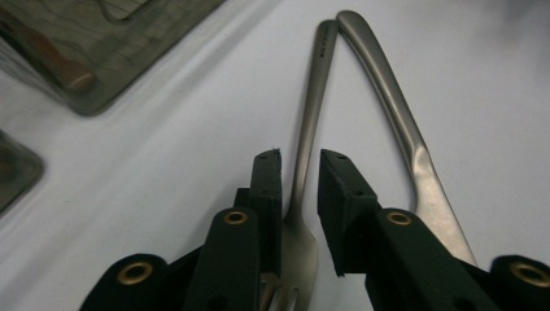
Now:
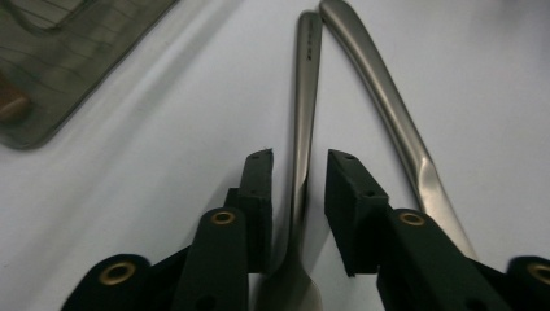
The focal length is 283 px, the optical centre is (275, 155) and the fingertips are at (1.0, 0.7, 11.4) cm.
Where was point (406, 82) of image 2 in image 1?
[410, 84]
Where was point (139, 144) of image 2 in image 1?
[177, 118]
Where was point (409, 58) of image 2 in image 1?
[413, 64]
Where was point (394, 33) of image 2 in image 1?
[402, 42]
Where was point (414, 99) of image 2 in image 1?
[415, 98]
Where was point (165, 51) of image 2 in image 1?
[203, 47]
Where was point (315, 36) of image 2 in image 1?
[329, 39]
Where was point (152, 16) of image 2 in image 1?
[195, 18]
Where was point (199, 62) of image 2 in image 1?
[230, 57]
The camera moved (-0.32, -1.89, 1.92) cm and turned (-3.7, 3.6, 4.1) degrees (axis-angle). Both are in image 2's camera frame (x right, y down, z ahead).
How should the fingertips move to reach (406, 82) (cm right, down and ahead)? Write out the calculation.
In image 1: (410, 84)
Lens distortion: small
Without the rotation = (410, 84) rotated by (3.7, -3.6, -4.1) degrees = (385, 58)
Shift in y = 58 - 82 = -24 px
Pixels from centre = 58 - 155 = -97 px
Depth = (focal length * move down - pixels from centre * move ahead) / shift = (283 * (-1.89) - (-97) * 1.92) / (-24) = (-534.87 - (-186.24)) / (-24) = -348.63 / (-24) = 14.5 cm
Right of the camera = (x - centre x) * depth / focal length = (406 - 275) * 14.5 / 283 = 6.7 cm
Down from the camera = (y - centre y) * depth / focal length = (82 - 155) * 14.5 / 283 = -3.7 cm
From the fingertips = (right, down, depth) - fingertips = (6.7, -3.7, 14.5) - (1.0, 0.7, 11.4) = (5.7, -4.4, 3.1) cm
Between the fingers? no
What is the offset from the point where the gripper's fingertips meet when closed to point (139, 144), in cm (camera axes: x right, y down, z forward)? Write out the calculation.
In image 1: (177, 118)
Lens distortion: small
Without the rotation = (177, 118) rotated by (3.7, -3.6, -4.1) degrees = (152, 106)
Shift in y = 106 - 144 = -38 px
Pixels from centre = 106 - 155 = -49 px
Depth = (focal length * move down - pixels from centre * move ahead) / shift = (283 * (-1.89) - (-49) * 1.92) / (-38) = (-534.87 - (-94.08)) / (-38) = -440.79 / (-38) = 11.6 cm
Right of the camera = (x - centre x) * depth / focal length = (139 - 275) * 11.6 / 283 = -5.6 cm
Down from the camera = (y - centre y) * depth / focal length = (144 - 155) * 11.6 / 283 = -0.5 cm
From the fingertips = (right, down, depth) - fingertips = (-5.6, -0.5, 11.6) - (1.0, 0.7, 11.4) = (-6.6, -1.2, 0.2) cm
Between the fingers? no
